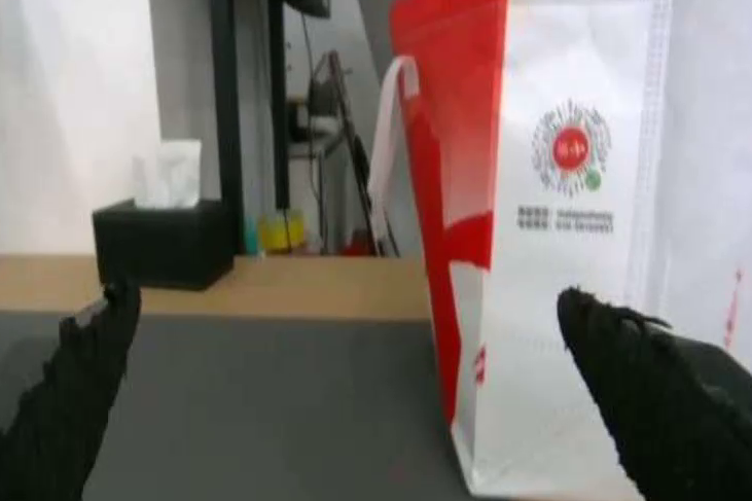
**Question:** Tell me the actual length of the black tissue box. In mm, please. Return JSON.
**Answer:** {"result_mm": 226}

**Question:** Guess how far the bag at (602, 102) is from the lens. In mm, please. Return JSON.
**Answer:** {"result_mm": 317}

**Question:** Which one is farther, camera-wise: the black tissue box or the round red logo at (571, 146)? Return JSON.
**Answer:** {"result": "black tissue box"}

